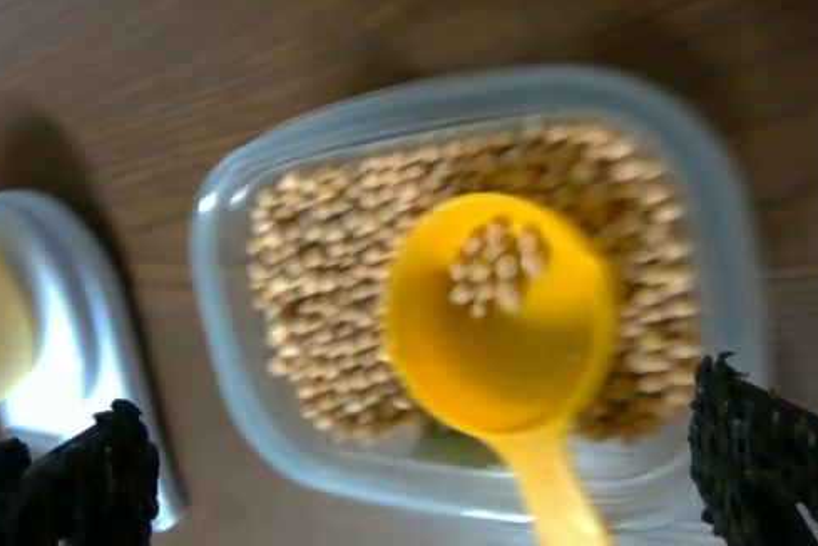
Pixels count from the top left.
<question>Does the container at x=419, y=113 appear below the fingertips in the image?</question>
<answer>no</answer>
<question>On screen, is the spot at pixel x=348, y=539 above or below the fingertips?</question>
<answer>below</answer>
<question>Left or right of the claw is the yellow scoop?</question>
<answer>right</answer>
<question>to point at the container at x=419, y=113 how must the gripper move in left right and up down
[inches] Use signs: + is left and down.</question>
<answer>-0.2, -1.7</answer>
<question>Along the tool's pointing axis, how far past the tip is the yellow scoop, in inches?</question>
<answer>2.2</answer>
